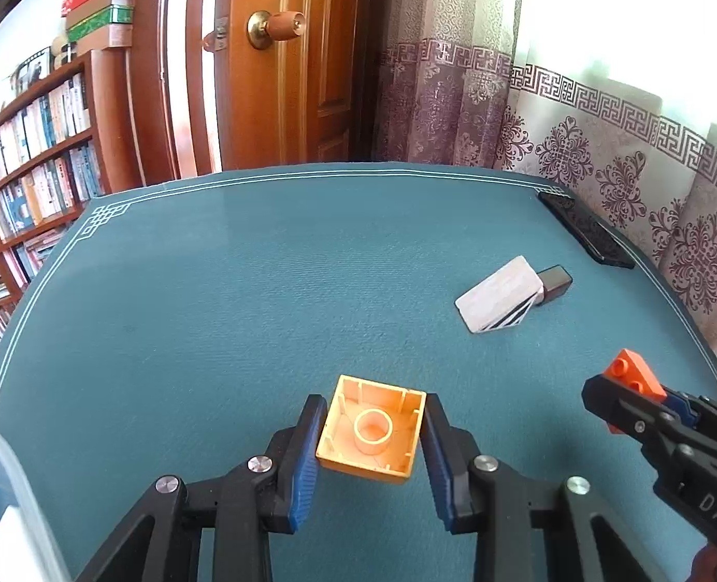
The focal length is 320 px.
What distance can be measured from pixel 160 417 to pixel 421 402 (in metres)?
0.146

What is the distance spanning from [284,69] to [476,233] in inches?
17.76

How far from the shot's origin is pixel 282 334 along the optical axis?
0.196 metres

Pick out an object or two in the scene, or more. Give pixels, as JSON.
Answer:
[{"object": "yellow toy brick", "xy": [373, 440]}, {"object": "clear plastic container", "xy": [31, 507]}, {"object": "orange brick", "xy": [637, 375]}]

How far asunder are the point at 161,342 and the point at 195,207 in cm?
20.2

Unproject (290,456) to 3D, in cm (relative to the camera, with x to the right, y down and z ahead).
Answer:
(-1.9, 4.4, 7.6)

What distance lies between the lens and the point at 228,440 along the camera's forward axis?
0.142 m

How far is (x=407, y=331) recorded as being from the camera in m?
0.203

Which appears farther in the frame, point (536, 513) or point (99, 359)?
point (99, 359)

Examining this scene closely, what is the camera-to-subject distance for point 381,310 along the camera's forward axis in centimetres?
21.6

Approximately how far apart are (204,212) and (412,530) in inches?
13.52

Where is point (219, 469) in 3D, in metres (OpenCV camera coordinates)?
(-0.070, 0.086, 0.129)

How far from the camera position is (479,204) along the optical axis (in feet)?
1.189

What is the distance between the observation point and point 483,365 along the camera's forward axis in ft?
0.605

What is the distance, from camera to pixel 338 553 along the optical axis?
103 mm

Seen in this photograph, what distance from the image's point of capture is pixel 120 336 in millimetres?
187

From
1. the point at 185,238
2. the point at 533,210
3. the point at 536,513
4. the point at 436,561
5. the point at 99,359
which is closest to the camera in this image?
the point at 536,513

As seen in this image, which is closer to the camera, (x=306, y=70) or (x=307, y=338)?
(x=307, y=338)
